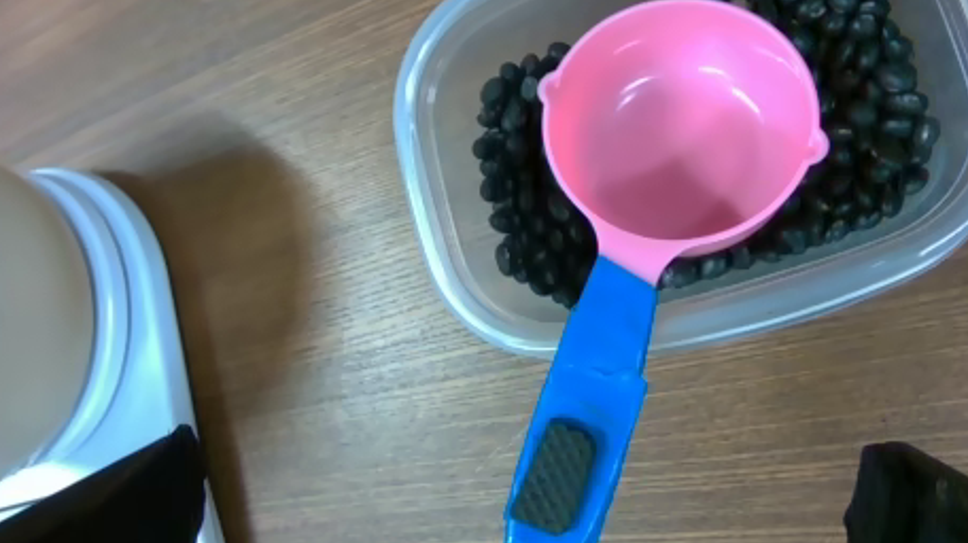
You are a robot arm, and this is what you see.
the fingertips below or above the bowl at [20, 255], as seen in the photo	below
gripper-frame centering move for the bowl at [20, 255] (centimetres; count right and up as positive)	[-20.2, -5.1]
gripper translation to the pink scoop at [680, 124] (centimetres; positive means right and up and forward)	[4.4, 0.9, 13.8]
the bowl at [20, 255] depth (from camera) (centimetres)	26.4
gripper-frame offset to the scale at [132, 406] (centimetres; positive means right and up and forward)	[-18.7, -13.6, 17.7]
